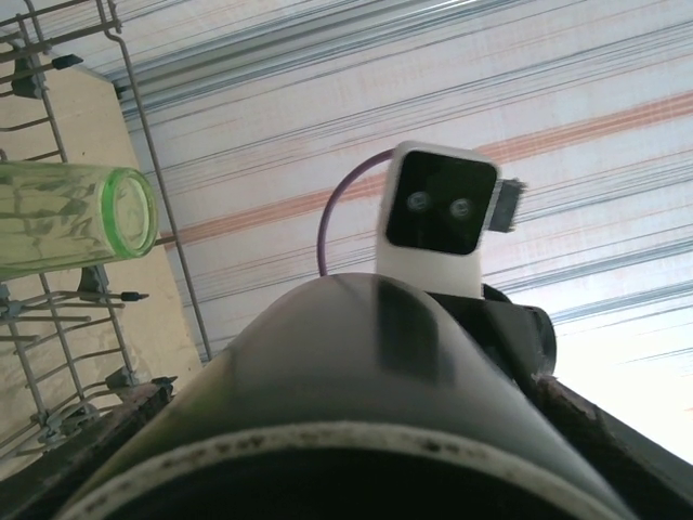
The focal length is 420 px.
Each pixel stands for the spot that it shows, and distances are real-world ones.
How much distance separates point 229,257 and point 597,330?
2.148ft

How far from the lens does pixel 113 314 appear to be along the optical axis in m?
0.394

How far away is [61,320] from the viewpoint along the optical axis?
38.5cm

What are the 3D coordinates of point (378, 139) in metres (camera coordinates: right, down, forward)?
(0.060, -0.194, 0.694)

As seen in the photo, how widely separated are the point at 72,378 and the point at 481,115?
0.662m

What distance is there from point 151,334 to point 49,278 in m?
0.179

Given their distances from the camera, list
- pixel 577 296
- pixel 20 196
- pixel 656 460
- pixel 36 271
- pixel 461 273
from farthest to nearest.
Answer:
1. pixel 577 296
2. pixel 36 271
3. pixel 20 196
4. pixel 461 273
5. pixel 656 460

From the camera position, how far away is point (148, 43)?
590 mm

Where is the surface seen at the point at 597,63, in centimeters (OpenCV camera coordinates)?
(40.2, -30.5, 65.8)

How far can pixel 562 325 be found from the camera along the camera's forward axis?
73.2 cm

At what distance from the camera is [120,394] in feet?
1.300

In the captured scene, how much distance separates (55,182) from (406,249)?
0.214m

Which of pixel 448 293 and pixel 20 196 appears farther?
pixel 20 196

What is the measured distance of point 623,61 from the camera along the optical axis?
65.5 centimetres

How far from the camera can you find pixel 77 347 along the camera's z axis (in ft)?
1.436

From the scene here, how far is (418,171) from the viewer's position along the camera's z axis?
0.168 m

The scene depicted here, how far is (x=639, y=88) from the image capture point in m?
0.661

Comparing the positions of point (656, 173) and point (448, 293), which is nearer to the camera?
point (448, 293)

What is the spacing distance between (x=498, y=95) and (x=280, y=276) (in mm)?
467

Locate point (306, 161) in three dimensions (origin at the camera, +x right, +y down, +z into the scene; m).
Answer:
(-0.059, -0.159, 0.704)

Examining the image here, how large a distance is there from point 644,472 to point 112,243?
275 mm

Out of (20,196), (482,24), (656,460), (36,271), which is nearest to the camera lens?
(656,460)

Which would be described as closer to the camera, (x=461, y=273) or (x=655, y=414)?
(x=461, y=273)
